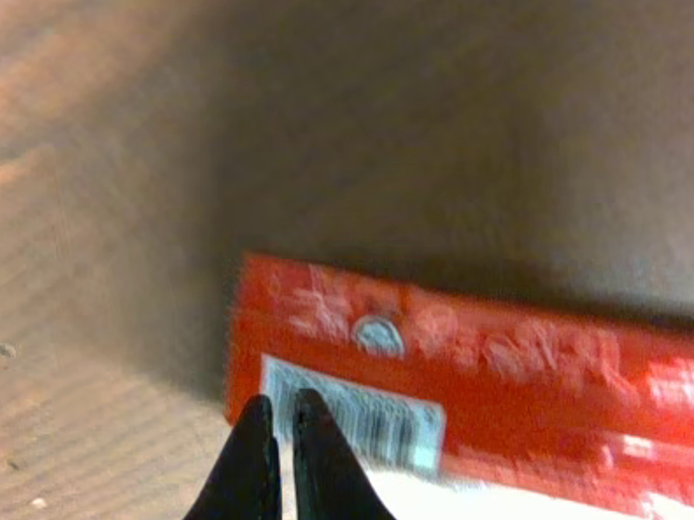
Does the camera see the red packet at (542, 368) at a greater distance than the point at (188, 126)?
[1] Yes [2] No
[2]
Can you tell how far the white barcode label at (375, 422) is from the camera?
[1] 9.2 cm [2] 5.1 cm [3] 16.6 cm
[1]
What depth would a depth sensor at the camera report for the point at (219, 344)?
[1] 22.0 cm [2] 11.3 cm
[2]
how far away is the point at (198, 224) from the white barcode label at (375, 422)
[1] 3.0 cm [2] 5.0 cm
[2]
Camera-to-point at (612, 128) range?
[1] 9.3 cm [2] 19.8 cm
[1]
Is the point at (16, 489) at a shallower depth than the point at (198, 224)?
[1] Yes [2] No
[2]
